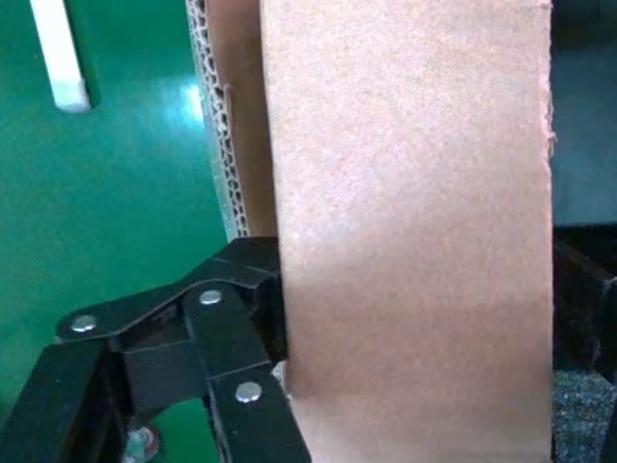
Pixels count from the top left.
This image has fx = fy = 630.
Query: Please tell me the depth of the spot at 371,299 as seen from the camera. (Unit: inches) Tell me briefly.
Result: The z-distance from the camera to the spot at 371,299 is 5.1 in.
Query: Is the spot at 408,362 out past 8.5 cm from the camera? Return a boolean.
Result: true
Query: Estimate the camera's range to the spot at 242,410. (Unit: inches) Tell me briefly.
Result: From the lens, the spot at 242,410 is about 3.6 in away.
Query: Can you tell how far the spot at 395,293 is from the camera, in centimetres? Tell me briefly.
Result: The distance from the camera to the spot at 395,293 is 12.7 cm.
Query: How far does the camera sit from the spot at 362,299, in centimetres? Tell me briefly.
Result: The estimated depth of the spot at 362,299 from the camera is 12.9 cm.
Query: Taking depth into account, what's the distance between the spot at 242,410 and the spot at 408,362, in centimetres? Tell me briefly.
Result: Taking depth into account, the spot at 242,410 and the spot at 408,362 are 4.8 cm apart.
